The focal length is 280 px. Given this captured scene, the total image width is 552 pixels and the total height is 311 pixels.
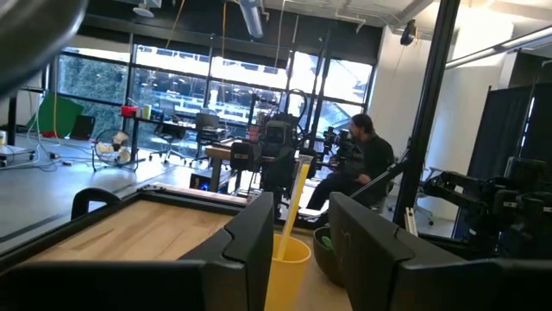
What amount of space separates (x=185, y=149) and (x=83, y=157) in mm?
1469

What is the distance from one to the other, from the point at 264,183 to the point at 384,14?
427.4 centimetres

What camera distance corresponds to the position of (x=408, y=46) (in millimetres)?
4242

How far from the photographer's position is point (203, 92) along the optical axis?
4.706m

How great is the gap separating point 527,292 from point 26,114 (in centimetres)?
554.4

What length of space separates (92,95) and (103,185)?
227.4 centimetres

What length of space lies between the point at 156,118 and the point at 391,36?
12.737 ft

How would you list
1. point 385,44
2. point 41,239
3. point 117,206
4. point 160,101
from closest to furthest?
point 41,239 < point 117,206 < point 385,44 < point 160,101

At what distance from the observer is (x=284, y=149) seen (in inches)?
24.44

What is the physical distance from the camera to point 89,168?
12.816ft

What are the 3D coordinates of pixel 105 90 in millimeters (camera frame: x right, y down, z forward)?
(-2925, -1154, 4708)

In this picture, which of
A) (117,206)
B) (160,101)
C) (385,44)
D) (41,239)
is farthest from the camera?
(160,101)

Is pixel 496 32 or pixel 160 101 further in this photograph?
pixel 160 101

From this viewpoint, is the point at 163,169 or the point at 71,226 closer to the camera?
the point at 71,226

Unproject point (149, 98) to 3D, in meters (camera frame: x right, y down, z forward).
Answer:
(-2.174, -1.006, 4.720)

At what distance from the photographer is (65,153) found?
4166mm

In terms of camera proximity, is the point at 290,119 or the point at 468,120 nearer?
the point at 290,119

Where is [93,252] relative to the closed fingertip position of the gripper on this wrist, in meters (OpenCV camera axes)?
(-0.333, 0.146, 0.375)

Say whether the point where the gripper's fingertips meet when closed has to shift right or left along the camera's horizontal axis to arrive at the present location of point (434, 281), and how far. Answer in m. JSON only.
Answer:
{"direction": "right", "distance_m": 0.016}

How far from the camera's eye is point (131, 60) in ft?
15.381

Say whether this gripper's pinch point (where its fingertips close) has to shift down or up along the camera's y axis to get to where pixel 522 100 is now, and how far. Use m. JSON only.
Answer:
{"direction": "up", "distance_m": 0.474}

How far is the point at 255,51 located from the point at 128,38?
2153 millimetres

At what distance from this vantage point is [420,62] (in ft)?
13.846

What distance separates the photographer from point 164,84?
470.8cm

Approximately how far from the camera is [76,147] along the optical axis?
15.109 feet

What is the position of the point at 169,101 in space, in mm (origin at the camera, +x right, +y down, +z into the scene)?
(-1831, -959, 4712)

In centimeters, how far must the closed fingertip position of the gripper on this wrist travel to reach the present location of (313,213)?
78.6
